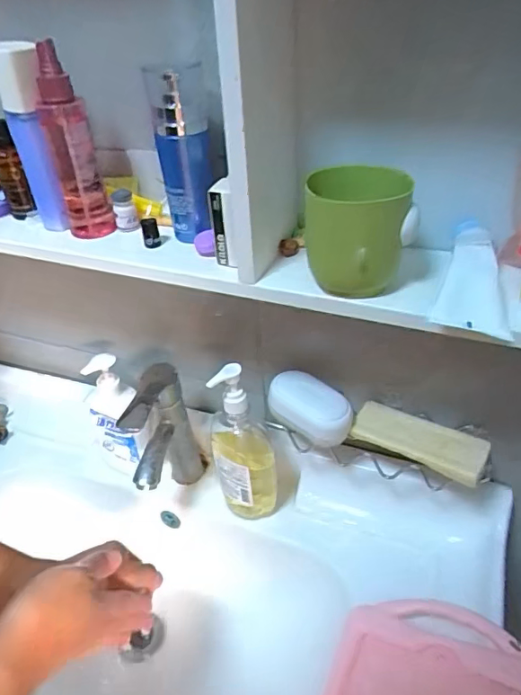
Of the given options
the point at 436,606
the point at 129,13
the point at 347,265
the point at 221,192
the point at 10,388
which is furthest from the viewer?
the point at 10,388

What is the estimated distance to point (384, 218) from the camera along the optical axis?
33.1 centimetres

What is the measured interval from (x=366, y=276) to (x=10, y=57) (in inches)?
13.45

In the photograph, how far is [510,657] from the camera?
46.1 cm

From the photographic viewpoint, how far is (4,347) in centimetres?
82.6

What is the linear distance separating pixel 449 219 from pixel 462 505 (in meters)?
0.34

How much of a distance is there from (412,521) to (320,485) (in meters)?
0.12

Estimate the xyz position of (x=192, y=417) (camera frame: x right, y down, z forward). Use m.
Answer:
(-0.094, 0.097, 0.699)

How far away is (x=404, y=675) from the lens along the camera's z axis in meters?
0.48

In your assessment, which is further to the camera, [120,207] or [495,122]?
[120,207]

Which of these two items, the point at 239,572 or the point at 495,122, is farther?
the point at 239,572

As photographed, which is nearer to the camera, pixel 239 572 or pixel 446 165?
pixel 446 165

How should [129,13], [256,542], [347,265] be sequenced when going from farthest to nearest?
[256,542] → [129,13] → [347,265]

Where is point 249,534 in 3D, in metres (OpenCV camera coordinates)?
(-0.014, 0.241, 0.652)

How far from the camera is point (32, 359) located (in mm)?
813

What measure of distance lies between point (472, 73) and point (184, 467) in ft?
1.78

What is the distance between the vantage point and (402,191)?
337 millimetres

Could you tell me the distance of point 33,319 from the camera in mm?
750

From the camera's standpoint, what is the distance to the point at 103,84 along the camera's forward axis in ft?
1.64

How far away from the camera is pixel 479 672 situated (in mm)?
462

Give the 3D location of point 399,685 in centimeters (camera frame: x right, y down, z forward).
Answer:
(13.0, 31.7, 47.5)

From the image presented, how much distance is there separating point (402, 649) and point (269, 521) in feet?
0.71

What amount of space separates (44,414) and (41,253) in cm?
38.0
